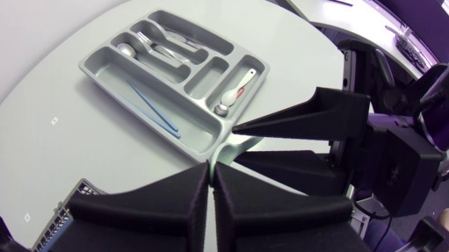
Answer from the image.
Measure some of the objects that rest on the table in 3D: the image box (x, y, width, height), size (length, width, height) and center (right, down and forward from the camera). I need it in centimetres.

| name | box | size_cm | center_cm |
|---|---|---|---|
| gray cutlery tray | [79, 11, 190, 151] | [36.6, 28.9, 5.5] | [-11.1, -13.2, 41.2] |

